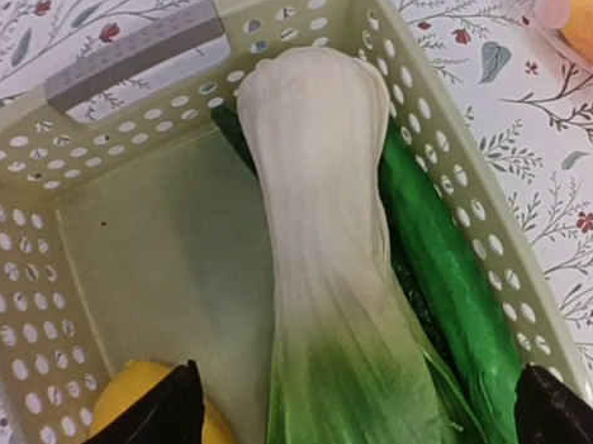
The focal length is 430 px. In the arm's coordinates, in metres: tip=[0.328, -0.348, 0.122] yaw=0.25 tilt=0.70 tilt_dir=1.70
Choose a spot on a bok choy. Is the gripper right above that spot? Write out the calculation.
Bok choy: at (325, 294)
Where the gripper would land: (347, 358)
Error right in the image ≈ -0.007 m
Error up in the image ≈ 0.024 m
Image right, in the arm's axes = (cos(yaw), sin(yaw)) = (cos(0.25), sin(0.25)) = (0.969, 0.247)
Image up, in the arm's axes = (-sin(yaw), cos(yaw)) = (-0.247, 0.969)
Move = error right · image right + error up · image up = -0.007 · (0.969, 0.247) + 0.024 · (-0.247, 0.969) = (-0.013, 0.022) m
Goal = tip + move = (0.328, -0.348) + (-0.013, 0.022) = (0.315, -0.326) m
Length of the move = √((-0.013)² + 0.022²) = 0.026 m
Lined up (within 0.02 m)? 0.026 ≥ 0.02, so no
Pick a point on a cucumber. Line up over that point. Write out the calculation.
Cucumber: at (454, 287)
Where the gripper would land: (347, 358)
Error right in the image ≈ 0.045 m
Error up in the image ≈ 0.025 m
Image right, in the arm's axes = (cos(yaw), sin(yaw)) = (cos(0.25), sin(0.25)) = (0.969, 0.247)
Image up, in the arm's axes = (-sin(yaw), cos(yaw)) = (-0.247, 0.969)
Move = error right · image right + error up · image up = 0.045 · (0.969, 0.247) + 0.025 · (-0.247, 0.969) = (0.037, 0.035) m
Goal = tip + move = (0.328, -0.348) + (0.037, 0.035) = (0.365, -0.313) m
Length of the move = √(0.037² + 0.035²) = 0.051 m
Lined up to begin with (within 0.02 m)? 0.051 ≥ 0.02, so no
